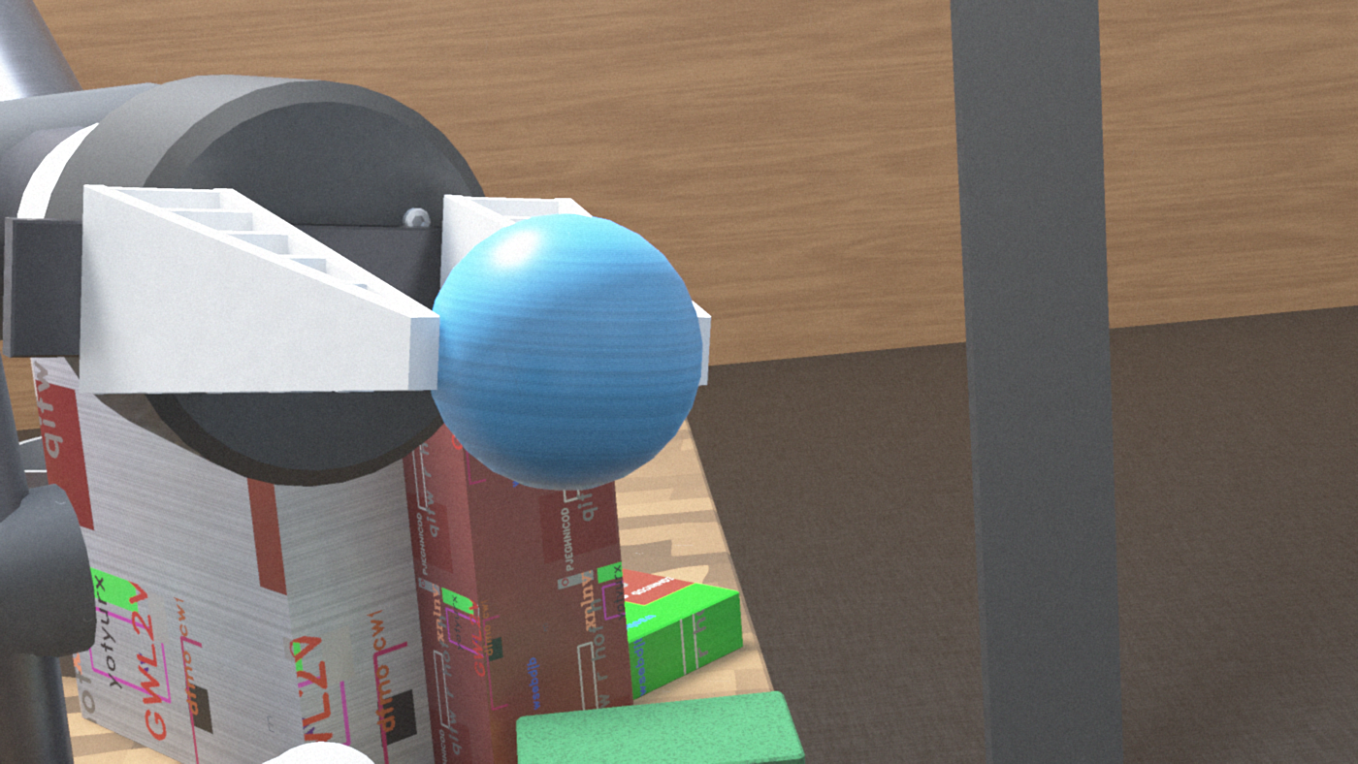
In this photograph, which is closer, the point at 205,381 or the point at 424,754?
the point at 205,381

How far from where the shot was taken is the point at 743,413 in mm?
4064

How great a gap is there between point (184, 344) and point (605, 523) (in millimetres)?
506

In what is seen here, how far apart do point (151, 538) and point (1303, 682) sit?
2.009 metres

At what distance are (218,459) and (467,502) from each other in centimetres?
41.8

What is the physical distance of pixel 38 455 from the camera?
1.052m

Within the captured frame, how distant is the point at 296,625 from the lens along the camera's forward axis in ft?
2.741

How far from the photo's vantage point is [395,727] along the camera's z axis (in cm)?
87.1

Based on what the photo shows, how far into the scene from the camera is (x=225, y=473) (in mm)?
845

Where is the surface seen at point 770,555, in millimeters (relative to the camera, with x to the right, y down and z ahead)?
(128, 242, 3272)

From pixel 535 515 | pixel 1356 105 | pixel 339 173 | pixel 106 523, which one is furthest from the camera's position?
pixel 1356 105

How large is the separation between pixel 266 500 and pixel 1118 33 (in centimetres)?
373.6

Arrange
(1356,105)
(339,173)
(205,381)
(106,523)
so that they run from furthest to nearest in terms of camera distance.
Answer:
(1356,105) > (106,523) > (339,173) > (205,381)

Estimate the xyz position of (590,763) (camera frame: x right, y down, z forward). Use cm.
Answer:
(-3.0, 13.1, 80.1)

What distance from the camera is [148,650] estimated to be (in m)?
0.919

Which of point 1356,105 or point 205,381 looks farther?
point 1356,105

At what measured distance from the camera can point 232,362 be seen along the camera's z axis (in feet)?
1.174

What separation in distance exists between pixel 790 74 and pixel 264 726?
3555mm

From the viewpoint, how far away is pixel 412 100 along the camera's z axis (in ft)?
14.040

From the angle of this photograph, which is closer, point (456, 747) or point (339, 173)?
point (339, 173)

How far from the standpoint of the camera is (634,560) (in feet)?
3.710

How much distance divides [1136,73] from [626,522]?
337.8cm

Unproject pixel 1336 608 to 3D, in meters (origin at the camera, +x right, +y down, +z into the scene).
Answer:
(0.812, 0.280, 2.892)
